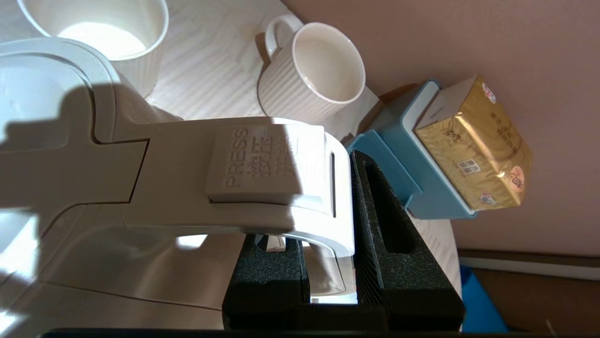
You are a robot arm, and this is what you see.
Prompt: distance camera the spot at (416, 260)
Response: About 7.6 cm from the camera.

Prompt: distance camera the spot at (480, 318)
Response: About 73.2 cm from the camera.

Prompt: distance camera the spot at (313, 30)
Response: About 31.5 cm from the camera.

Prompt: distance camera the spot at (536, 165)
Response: About 45.2 cm from the camera.

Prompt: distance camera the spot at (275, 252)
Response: About 8.1 cm from the camera.

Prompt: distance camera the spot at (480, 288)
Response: About 73.2 cm from the camera.

